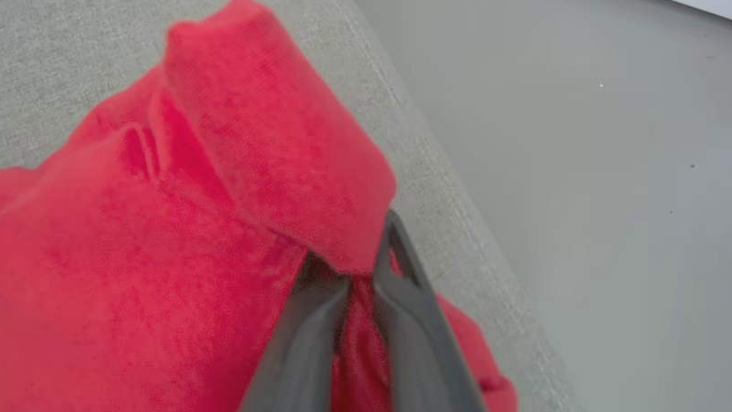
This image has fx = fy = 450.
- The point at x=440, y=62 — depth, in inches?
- 24.3 inches
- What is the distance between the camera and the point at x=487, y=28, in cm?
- 63.7 centimetres
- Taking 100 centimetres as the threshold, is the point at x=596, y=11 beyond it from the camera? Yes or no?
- No
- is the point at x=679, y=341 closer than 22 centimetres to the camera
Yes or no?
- No
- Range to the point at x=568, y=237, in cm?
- 53.2 centimetres
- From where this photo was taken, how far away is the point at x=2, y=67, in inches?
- 7.9 inches
